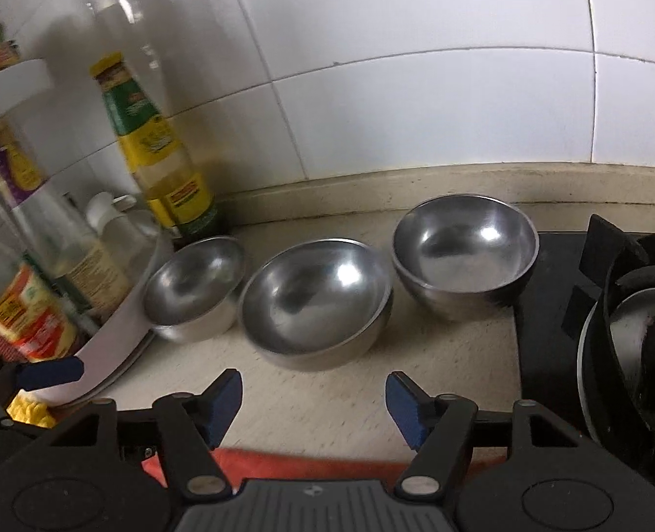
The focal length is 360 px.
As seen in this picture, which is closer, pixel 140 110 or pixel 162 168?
pixel 140 110

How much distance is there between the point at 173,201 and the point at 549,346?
1.221 ft

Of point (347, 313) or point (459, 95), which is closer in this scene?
point (347, 313)

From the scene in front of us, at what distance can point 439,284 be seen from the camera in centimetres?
26.5

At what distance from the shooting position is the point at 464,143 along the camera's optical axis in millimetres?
333

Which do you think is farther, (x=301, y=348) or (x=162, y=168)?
(x=162, y=168)

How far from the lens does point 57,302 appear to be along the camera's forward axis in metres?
0.270

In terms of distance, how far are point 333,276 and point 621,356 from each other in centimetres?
22.9

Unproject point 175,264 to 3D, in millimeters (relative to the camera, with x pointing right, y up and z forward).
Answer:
(-150, 3, 340)

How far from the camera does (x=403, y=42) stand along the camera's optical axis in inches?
10.97

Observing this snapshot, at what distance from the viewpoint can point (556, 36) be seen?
9.07 inches

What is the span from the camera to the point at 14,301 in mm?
220

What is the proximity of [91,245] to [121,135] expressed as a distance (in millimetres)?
119

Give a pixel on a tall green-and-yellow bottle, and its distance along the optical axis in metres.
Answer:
(157, 149), 0.327 metres

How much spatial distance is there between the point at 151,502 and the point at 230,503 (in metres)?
0.013

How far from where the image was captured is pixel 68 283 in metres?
0.267

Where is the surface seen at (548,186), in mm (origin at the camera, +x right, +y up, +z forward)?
(229, 86, 322)

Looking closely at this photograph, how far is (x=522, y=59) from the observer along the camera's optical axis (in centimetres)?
25.8

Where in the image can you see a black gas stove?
(612, 316)
